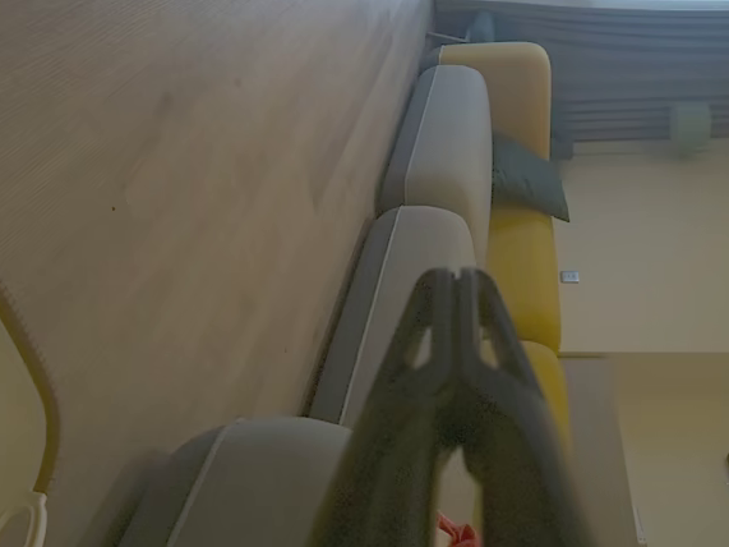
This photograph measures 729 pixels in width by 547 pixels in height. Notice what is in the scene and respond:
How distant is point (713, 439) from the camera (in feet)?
8.63

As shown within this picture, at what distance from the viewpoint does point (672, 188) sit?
357.6cm

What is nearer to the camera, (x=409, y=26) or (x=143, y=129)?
(x=143, y=129)

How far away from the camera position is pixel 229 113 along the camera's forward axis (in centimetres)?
113.3

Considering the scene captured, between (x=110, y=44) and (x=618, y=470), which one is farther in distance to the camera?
(x=618, y=470)

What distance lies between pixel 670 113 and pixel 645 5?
29.72 inches

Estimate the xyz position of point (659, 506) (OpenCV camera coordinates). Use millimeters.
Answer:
(1183, 949, 2443)

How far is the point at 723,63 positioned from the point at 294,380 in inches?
146.15

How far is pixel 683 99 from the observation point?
12.507 feet

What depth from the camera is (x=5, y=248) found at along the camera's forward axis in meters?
0.68

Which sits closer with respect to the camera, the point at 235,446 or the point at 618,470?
the point at 235,446

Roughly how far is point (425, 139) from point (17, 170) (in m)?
1.77

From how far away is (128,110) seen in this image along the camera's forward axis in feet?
2.81

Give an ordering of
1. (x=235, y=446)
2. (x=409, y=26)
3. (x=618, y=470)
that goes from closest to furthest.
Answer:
(x=235, y=446)
(x=618, y=470)
(x=409, y=26)

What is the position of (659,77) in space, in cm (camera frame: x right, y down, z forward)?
(192.5, -129.0, 375.4)

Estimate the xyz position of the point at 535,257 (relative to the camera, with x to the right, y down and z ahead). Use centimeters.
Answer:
(72.7, -6.7, 260.4)

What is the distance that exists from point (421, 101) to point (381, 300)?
50.28 inches

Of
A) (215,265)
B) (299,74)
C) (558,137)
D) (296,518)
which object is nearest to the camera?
(296,518)

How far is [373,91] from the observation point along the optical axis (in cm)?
214.0

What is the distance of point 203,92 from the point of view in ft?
3.42

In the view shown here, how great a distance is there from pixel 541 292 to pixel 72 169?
198.4 centimetres

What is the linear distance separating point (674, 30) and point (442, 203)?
2.61 metres

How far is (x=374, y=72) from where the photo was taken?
7.145 feet
